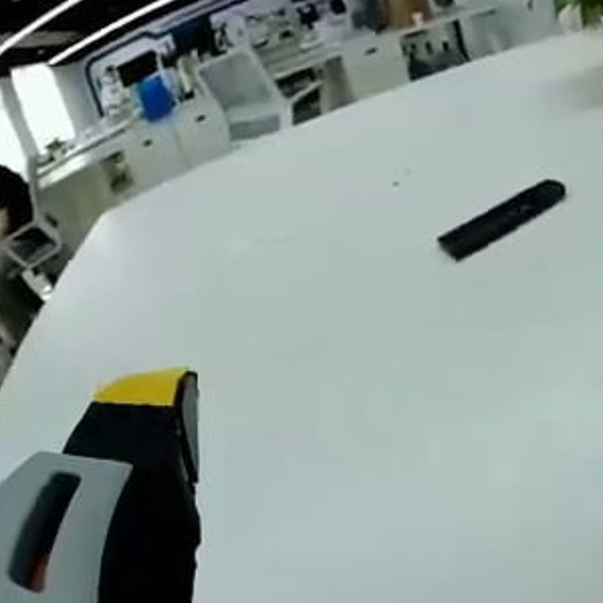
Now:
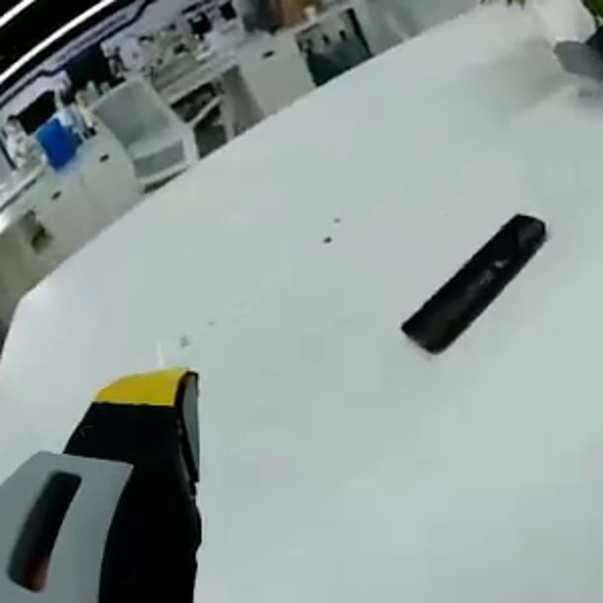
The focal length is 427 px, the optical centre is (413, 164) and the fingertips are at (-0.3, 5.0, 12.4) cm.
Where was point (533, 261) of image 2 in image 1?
[551, 211]
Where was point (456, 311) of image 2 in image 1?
[482, 232]
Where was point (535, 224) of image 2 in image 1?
[557, 186]
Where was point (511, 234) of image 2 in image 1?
[538, 190]
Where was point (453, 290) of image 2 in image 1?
[484, 220]
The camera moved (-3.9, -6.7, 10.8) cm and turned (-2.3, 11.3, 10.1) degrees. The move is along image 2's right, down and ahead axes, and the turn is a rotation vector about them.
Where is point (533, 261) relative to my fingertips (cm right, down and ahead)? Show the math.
Match in image 1: (551, 211)
Lens distortion: small
Corrected for the turn = (551, 211) rotated by (2.3, -11.3, -10.1) degrees = (467, 176)
Shift in y = 176 - 261 = -85 px
Pixels from centre = 176 - 164 = 12 px
Depth = (focal length * move down - pixels from centre * move ahead) / shift = (427 * (-6.7) - 12 * 10.8) / (-85) = (-2860.9 - 129.6) / (-85) = -2990.5 / (-85) = 35.2 cm
Right of the camera: about 10.3 cm
Down from the camera: about 8.3 cm
Offset = (right, down, depth) - fingertips = (10.3, 8.3, 35.2) - (-0.3, 5.0, 12.4) = (10.6, 3.3, 22.8) cm
Would the fingertips close on that exact spot? no
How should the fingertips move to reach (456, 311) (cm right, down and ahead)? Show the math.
Match in image 1: (482, 232)
Lens distortion: small
Corrected for the turn = (482, 232) rotated by (2.3, -11.3, -10.1) degrees = (407, 208)
Shift in y = 208 - 311 = -103 px
Pixels from centre = 208 - 164 = 44 px
Depth = (focal length * move down - pixels from centre * move ahead) / shift = (427 * (-6.7) - 44 * 10.8) / (-103) = (-2860.9 - 475.2) / (-103) = -3336.1 / (-103) = 32.4 cm
Right of the camera: about 3.4 cm
Down from the camera: about 11.6 cm
Offset = (right, down, depth) - fingertips = (3.4, 11.6, 32.4) - (-0.3, 5.0, 12.4) = (3.7, 6.6, 20.0) cm
Would the fingertips close on that exact spot? no
